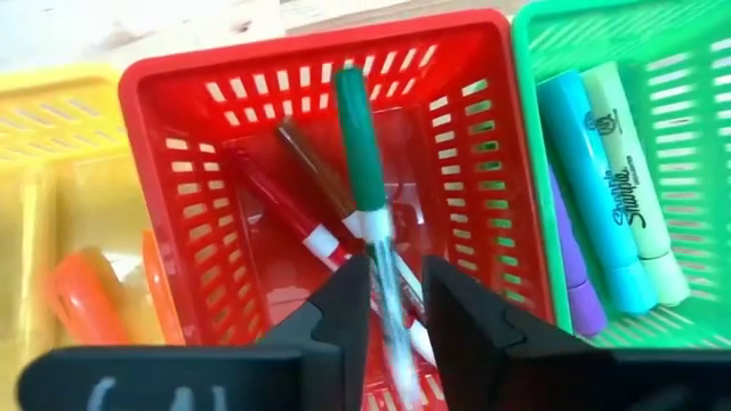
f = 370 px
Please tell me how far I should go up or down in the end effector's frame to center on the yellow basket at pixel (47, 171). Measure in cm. Go 2.1 cm up.
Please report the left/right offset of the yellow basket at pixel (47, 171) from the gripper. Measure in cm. Around 13.2 cm to the left.
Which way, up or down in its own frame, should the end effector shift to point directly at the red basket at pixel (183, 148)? Move up.
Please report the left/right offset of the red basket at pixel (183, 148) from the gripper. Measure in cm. Around 6.8 cm to the left.
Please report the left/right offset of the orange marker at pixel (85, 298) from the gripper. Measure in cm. Around 12.0 cm to the left.
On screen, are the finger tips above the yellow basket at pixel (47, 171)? No.
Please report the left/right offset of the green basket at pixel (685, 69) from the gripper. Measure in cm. Around 12.9 cm to the right.
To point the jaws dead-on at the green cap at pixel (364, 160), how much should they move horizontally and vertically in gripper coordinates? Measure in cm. Go 1.1 cm to the left and 3.0 cm up.
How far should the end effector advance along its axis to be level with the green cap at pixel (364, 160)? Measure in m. Estimated 0.016 m.
